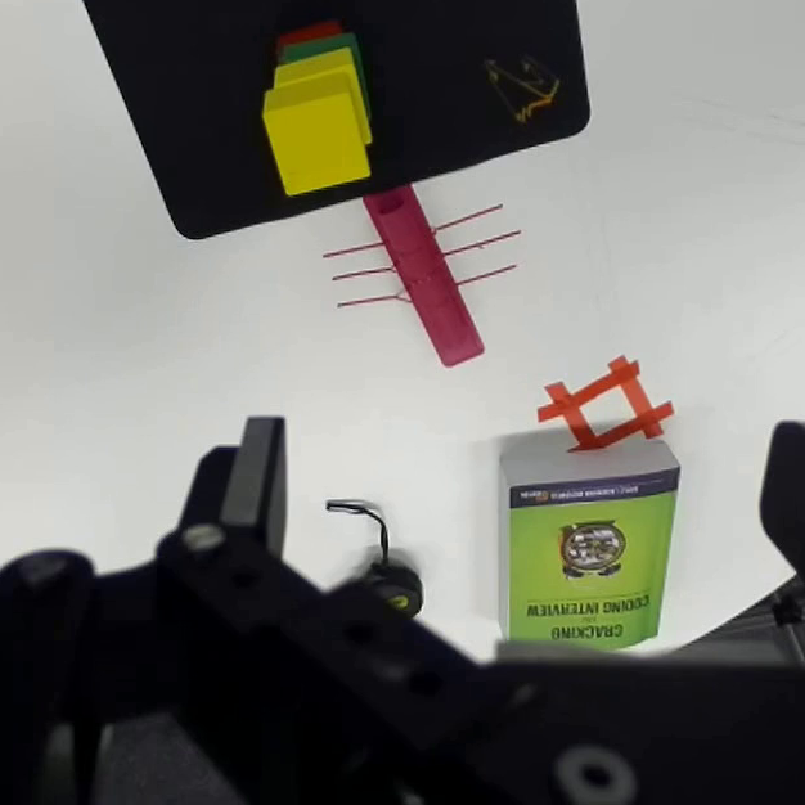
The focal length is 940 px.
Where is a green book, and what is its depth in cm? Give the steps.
Location: (588, 511)
Opposite edges: (501, 545), (668, 544)
Apparent span = √((668 - 501)² + (545 - 544)²) = 167 px
Real span ≈ 17.2 cm
Distance from the camera = focal length × real span / apparent span = 940 × 17.2 / 167 = 96.8 cm
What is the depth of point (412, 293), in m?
0.83
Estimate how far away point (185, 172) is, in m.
0.78
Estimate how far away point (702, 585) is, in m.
1.07
